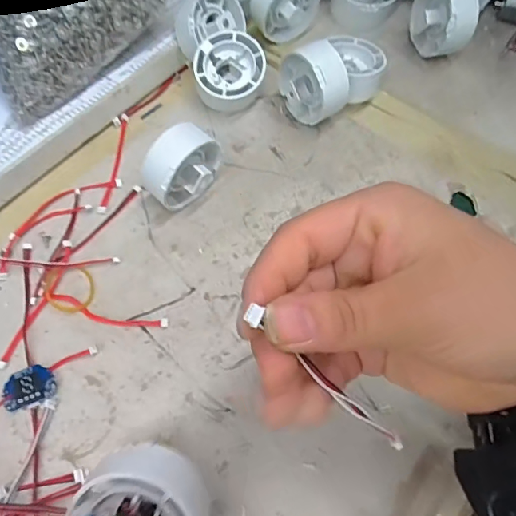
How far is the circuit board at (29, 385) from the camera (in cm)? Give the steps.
Opposite edges: (2, 396), (55, 378)
Physical size ≈ 3.2 cm
Size in the image = √((55 − 2)² + (396 − 378)²) = 56 px
Focal length ≈ 450 px
Depth = focal length × physical size ÷ size in the image = 450 × 3.2 ÷ 56 = 25.7 cm
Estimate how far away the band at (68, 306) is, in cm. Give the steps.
Opposite edges: (49, 300), (93, 300)
Physical size ≈ 2.8 cm
Size in the image = 93 − 49 = 44 px
Depth = focal length × physical size ÷ size in the image = 450 × 2.8 ÷ 44 = 28.6 cm
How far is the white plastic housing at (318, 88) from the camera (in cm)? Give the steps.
Opposite edges: (299, 47), (328, 117)
Physical size ≈ 5.6 cm
Size in the image = √((328 − 299)² + (117 − 47)²) = 76 px
Depth = focal length × physical size ÷ size in the image = 450 × 5.6 ÷ 76 = 33.2 cm
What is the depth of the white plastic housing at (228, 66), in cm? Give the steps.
Opposite edges: (228, 29), (228, 113)
Physical size ≈ 6.5 cm
Size in the image = 113 − 29 = 84 px
Depth = focal length × physical size ÷ size in the image = 450 × 6.5 ÷ 84 = 34.8 cm
